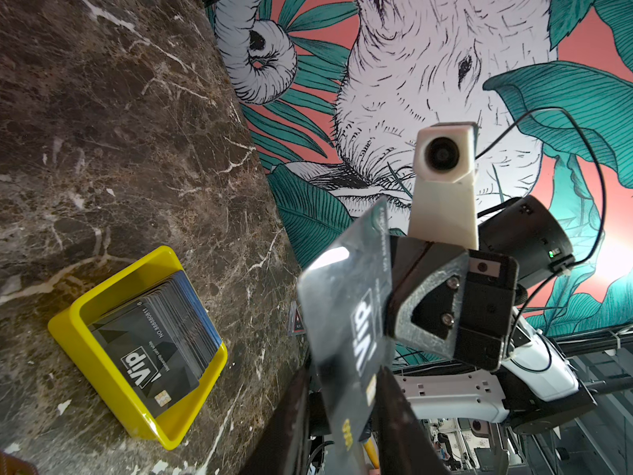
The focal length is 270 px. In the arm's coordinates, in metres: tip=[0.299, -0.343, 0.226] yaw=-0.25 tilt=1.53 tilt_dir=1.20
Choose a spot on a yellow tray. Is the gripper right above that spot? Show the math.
Yellow tray: at (158, 264)
Going straight down, the gripper lands at: (337, 382)
Offset right in the picture ~ 0.007 m (measured in the arm's xy plane; from this camera angle, the point appears left of the landing spot)
Offset up in the picture ~ 0.140 m
Picture right, in the arm's axes = (cos(yaw), sin(yaw)) = (cos(-0.25), sin(-0.25)) = (0.969, -0.247)
Picture up, in the arm's axes = (-sin(yaw), cos(yaw)) = (0.247, 0.969)
Move = offset right * picture right + offset up * picture up = 0.007 * (0.969, -0.247) + 0.140 * (0.247, 0.969) = (0.041, 0.134) m
Goal = tip + move = (0.299, -0.343) + (0.041, 0.134) = (0.340, -0.209) m
Length of the move = sqrt(0.041**2 + 0.134**2) = 0.140 m
Lined up (within 0.02 m)? 0.140 >= 0.02, so no
